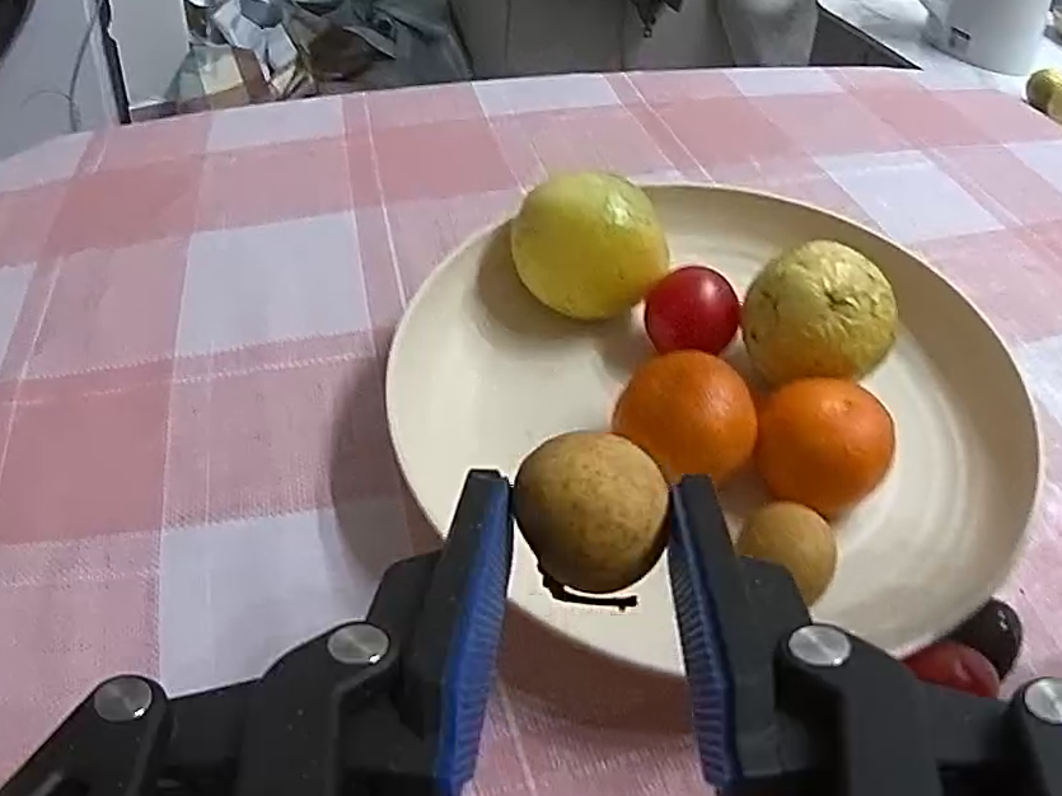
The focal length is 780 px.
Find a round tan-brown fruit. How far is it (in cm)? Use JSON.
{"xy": [590, 524], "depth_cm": 10.9}
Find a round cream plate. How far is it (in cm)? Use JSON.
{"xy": [973, 445], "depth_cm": 21.8}
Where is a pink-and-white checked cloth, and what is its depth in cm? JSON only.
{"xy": [129, 387], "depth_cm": 22.2}
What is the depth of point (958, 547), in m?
0.189
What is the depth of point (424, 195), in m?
0.319
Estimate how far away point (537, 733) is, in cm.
15.6
